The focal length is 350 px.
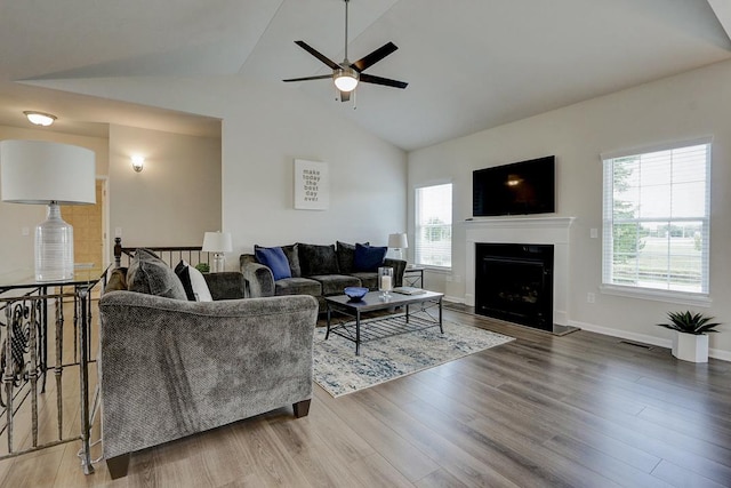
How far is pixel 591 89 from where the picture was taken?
3887mm

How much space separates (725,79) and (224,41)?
4.87 meters

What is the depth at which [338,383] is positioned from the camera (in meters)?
2.68

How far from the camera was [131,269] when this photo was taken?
209 cm

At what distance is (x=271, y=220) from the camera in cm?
524

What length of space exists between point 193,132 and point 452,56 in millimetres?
3909

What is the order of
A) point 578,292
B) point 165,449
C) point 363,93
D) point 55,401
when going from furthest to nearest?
point 363,93, point 578,292, point 55,401, point 165,449

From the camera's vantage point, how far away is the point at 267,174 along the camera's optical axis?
5188mm

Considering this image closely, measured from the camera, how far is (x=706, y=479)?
5.44 ft

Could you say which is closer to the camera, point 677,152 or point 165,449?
point 165,449

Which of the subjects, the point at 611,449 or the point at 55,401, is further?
the point at 55,401

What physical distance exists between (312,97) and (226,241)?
274 centimetres

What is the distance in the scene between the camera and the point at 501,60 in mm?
3785

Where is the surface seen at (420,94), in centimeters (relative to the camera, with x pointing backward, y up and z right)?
(-475, 203, 75)

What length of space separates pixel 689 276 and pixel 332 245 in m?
4.35

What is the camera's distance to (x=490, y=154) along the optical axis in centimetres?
520

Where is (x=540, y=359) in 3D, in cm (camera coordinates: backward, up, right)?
(-321, -106, 161)

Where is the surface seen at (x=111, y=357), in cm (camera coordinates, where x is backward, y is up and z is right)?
(-160, -52, -117)

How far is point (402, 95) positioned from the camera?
4.88 metres

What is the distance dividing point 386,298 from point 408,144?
11.9 ft

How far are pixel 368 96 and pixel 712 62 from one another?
3723mm

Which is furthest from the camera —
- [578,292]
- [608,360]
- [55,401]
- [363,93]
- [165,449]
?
[363,93]

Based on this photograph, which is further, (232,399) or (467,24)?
(467,24)
